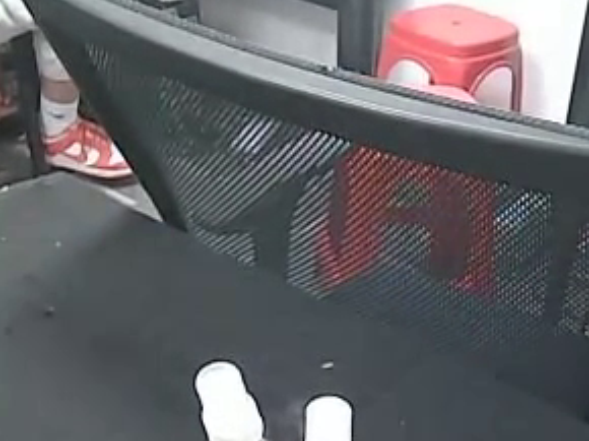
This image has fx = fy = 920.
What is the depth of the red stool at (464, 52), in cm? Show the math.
Actual span ~ 28.4 cm
Endpoints: (387, 33), (521, 67)
Span in pixels = sqrt((521 - 387)**2 + (67 - 33)**2) = 138 px
Distance from the camera = focal length * actual span / span in pixels = 920 * 28.4 / 138 = 189.3 cm
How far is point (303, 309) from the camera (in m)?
0.61
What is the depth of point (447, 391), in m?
0.55
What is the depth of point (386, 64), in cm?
193.5
